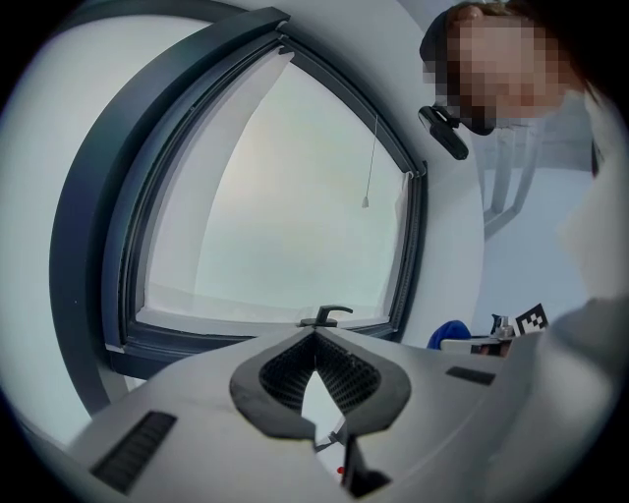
(1) What's the camera's distance to the point at (230, 316)? Measure in m.
Solution: Its depth is about 0.264 m.
(2) What's the distance from my viewpoint to the point at (368, 344)? Measure in m.
Solution: 0.076 m from the camera.
(3) which of the point at (420, 309) and the point at (320, 126) does the camera see from farther away
Solution: The point at (420, 309).
(4) How far is the point at (434, 150) from me, looking through this camera? Measure in m.
Solution: Its depth is about 0.526 m.
(5) Where along the depth axis is the point at (435, 273), counting from the camera? Measure in m.
Solution: The point at (435, 273) sits about 0.512 m away.
